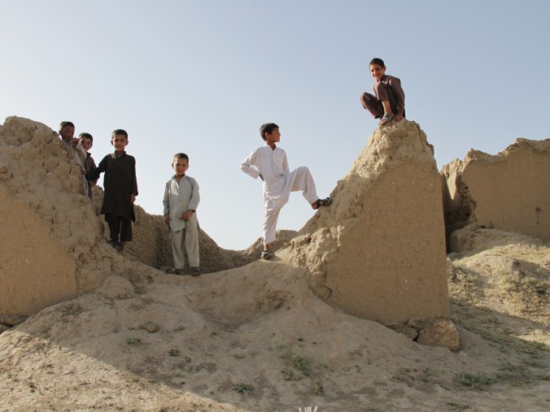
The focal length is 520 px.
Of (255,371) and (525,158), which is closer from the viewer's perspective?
(255,371)

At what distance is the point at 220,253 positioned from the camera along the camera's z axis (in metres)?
7.83

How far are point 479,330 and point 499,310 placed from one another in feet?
4.76

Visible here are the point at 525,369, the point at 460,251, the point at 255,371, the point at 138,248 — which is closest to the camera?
the point at 255,371

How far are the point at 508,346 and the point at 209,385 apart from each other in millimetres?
3317

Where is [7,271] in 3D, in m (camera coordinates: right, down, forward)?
(-2.30, 0.56, 4.50)

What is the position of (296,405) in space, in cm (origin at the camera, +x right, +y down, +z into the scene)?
(14, 134, 351)

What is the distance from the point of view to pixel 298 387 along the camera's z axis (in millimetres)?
3740

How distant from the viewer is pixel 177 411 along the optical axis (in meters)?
3.31

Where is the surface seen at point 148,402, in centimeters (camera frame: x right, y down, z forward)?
(-82, 128, 340)

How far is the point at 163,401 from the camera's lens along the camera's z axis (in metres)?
3.42

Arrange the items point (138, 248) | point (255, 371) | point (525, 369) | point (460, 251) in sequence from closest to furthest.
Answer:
point (255, 371)
point (525, 369)
point (138, 248)
point (460, 251)

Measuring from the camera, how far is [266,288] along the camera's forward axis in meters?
4.73

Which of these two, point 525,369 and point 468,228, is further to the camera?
point 468,228

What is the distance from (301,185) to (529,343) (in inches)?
122

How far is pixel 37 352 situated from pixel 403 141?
3.68 meters

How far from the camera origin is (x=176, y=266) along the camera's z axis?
521 centimetres

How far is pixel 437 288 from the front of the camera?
4.84 metres

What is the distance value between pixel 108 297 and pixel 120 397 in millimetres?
1269

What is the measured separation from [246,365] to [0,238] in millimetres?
2434

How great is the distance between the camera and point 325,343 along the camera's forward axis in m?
4.21

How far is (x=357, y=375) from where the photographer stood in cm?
396

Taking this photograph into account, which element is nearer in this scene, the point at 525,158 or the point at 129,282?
the point at 129,282
